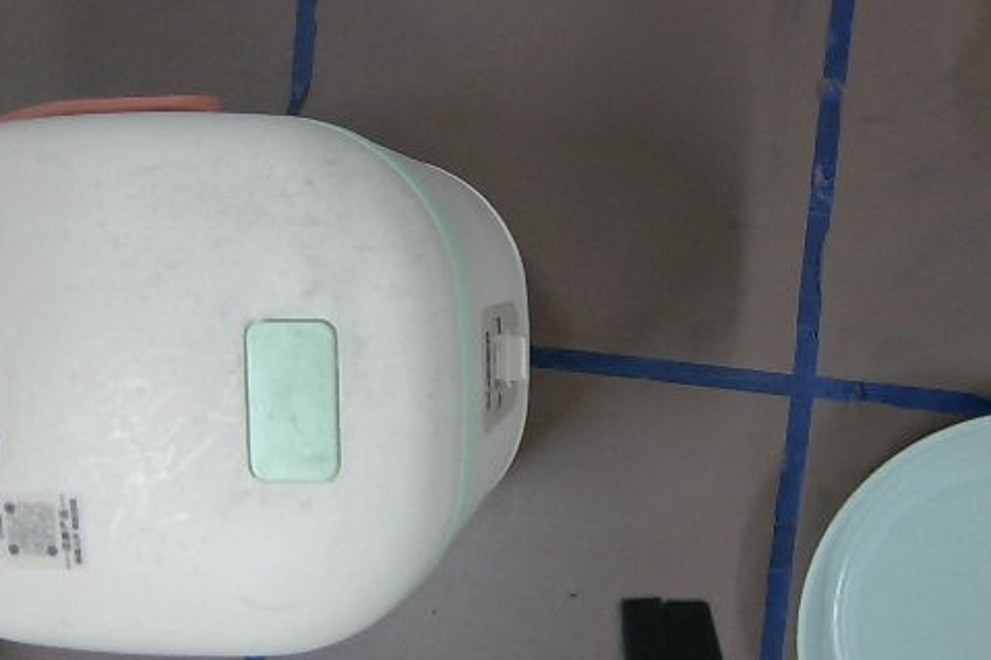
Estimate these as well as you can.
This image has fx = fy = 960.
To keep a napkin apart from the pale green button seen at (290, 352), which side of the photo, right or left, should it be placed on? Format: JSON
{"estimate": "right"}

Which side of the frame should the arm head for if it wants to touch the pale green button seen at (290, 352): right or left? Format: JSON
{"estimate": "left"}

